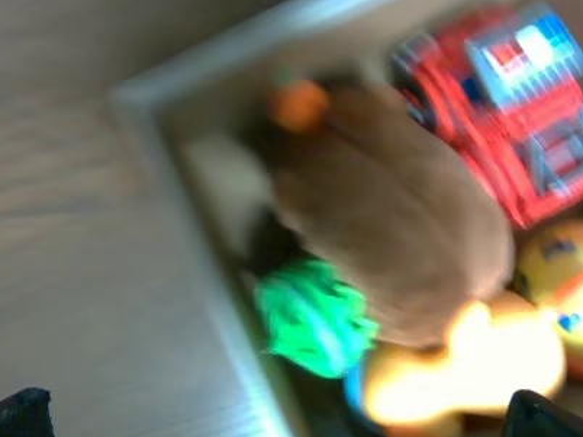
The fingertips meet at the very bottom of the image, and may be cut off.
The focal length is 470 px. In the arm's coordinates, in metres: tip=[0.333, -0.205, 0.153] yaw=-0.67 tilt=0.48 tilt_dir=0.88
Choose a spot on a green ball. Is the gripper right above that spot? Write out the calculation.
Green ball: pixel (319, 327)
Where the gripper would land: (265, 333)
Error right in the image ≈ 0.021 m
Error up in the image ≈ 0.005 m
Image right, in the arm's axes = (cos(yaw), sin(yaw)) = (cos(-0.67), sin(-0.67)) = (0.784, -0.621)
Image up, in the arm's axes = (-sin(yaw), cos(yaw)) = (0.621, 0.784)
Move = error right * image right + error up * image up = 0.021 * (0.784, -0.621) + 0.005 * (0.621, 0.784) = (0.020, -0.009) m
New position = tip + move = (0.333, -0.205) + (0.020, -0.009) = (0.353, -0.214) m
Distance to move = sqrt(0.020^2 + (-0.009)^2) = 0.022 m
Lined up (within 0.02 m)? 0.022 >= 0.02, so no
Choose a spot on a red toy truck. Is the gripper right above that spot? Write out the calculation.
Red toy truck: pixel (488, 74)
Where the gripper would land: (265, 333)
Error right in the image ≈ 0.085 m
Error up in the image ≈ 0.104 m
Image right, in the arm's axes = (cos(yaw), sin(yaw)) = (cos(-0.67), sin(-0.67)) = (0.784, -0.621)
Image up, in the arm's axes = (-sin(yaw), cos(yaw)) = (0.621, 0.784)
Move = error right * image right + error up * image up = 0.085 * (0.784, -0.621) + 0.104 * (0.621, 0.784) = (0.131, 0.029) m
New position = tip + move = (0.333, -0.205) + (0.131, 0.029) = (0.464, -0.176) m
Distance to move = sqrt(0.131^2 + 0.029^2) = 0.134 m
Lined up (within 0.02 m)? 0.134 >= 0.02, so no
